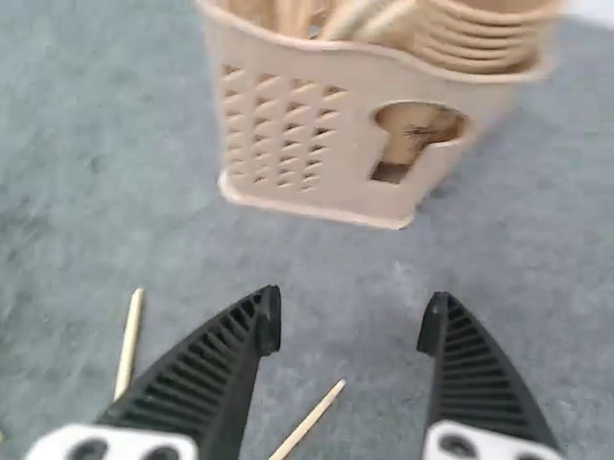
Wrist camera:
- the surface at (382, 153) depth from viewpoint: 0.239 m
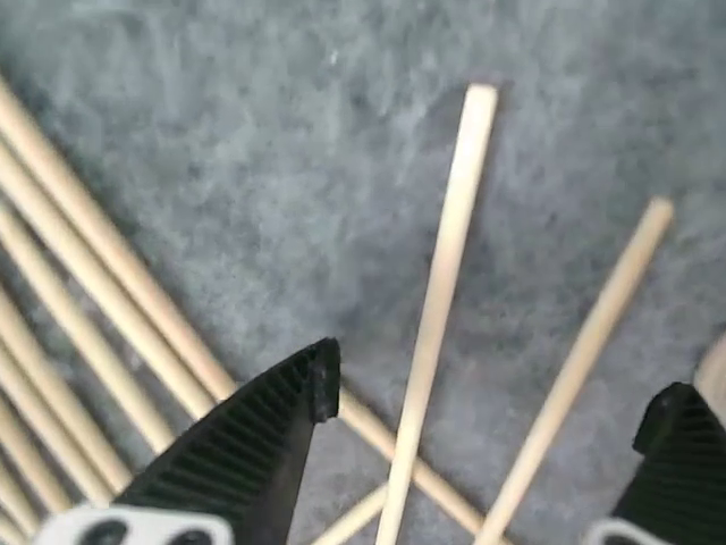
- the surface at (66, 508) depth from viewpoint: 0.157 m
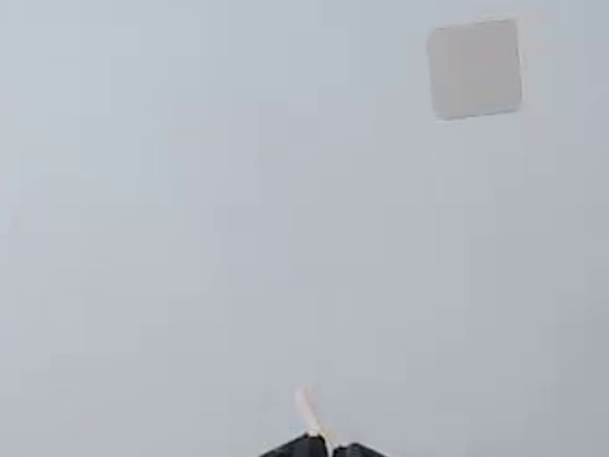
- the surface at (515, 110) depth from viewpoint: 0.513 m
